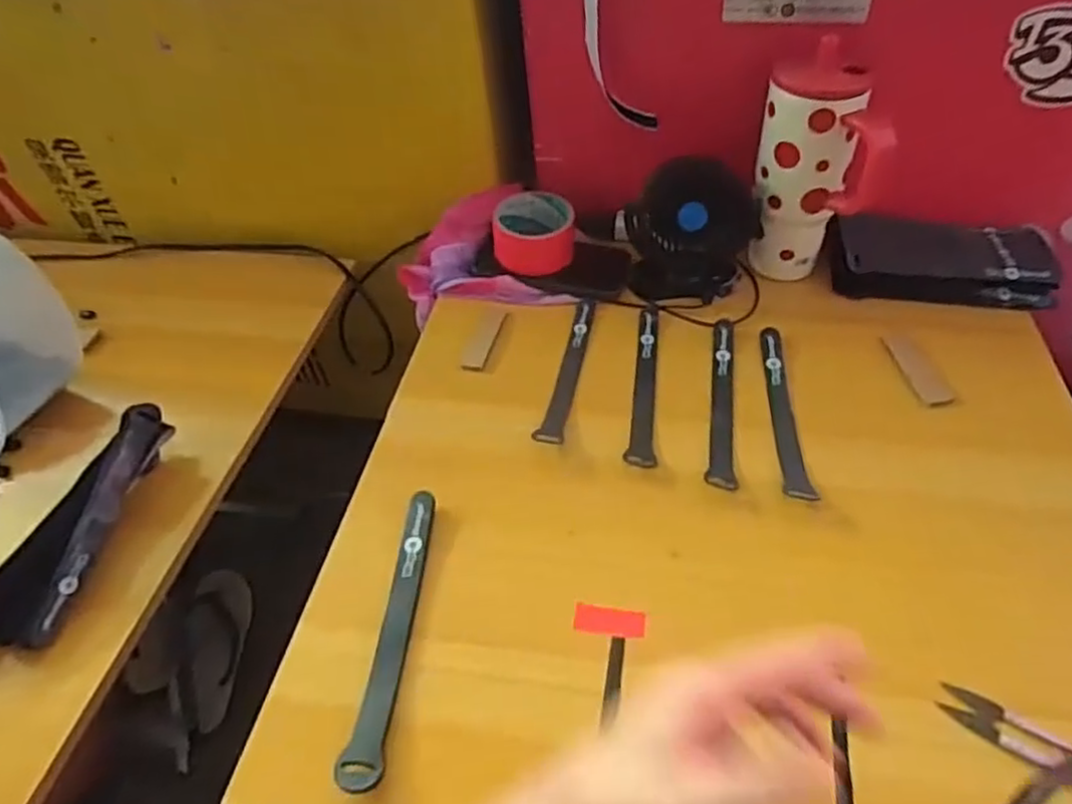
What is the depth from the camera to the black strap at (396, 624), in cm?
46.5
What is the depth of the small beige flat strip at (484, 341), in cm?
66.0
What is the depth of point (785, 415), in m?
0.58
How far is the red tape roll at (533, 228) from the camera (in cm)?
71.6
